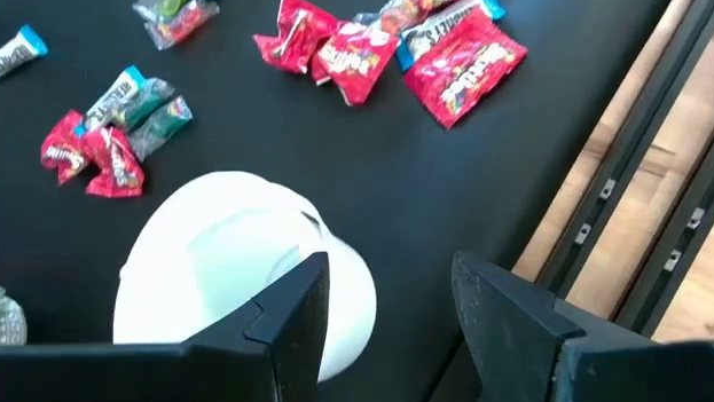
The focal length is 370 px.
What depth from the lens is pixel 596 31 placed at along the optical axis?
27.9 centimetres

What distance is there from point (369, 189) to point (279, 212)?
9.5cm

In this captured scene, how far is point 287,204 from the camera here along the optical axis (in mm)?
232

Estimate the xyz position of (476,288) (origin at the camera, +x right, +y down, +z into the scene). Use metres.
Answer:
(0.028, 0.021, 0.087)

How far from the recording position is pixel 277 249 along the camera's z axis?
1.017 feet

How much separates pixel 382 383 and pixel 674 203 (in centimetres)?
25.2

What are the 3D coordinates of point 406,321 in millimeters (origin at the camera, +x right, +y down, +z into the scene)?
(38, 92, 283)

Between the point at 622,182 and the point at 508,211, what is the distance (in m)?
0.08

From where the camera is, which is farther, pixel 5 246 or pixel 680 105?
pixel 5 246

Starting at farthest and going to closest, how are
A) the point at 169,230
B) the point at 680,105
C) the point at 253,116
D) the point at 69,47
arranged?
the point at 69,47, the point at 253,116, the point at 680,105, the point at 169,230

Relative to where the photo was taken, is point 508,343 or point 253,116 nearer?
point 508,343

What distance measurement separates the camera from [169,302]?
10.04 inches

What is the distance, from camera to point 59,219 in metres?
0.40

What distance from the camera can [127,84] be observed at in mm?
395

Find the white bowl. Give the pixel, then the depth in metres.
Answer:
(222, 277), 0.287 metres

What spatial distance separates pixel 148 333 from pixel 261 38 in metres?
0.27

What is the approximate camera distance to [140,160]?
0.38 metres

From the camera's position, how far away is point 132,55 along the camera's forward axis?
1.348 ft
